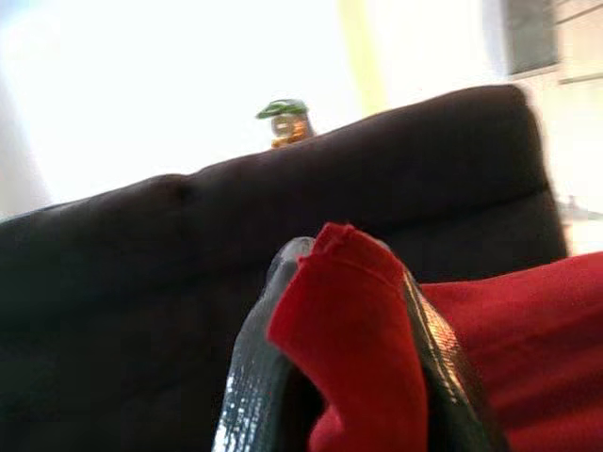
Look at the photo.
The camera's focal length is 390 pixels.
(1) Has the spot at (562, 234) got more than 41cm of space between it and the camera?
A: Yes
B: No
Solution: A
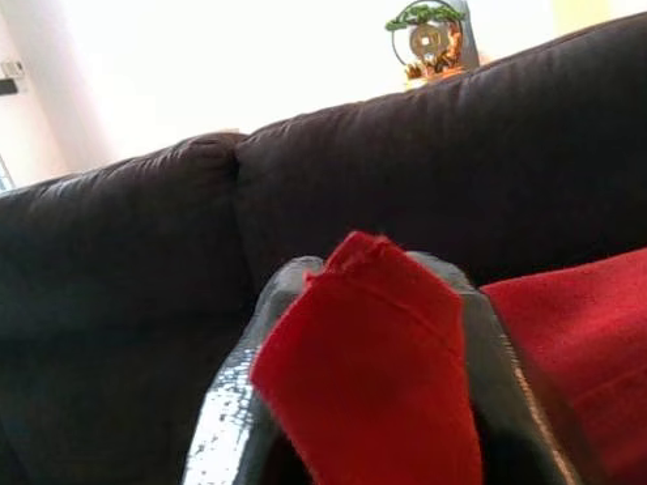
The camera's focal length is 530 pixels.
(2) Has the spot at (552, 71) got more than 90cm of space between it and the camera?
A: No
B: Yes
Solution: A
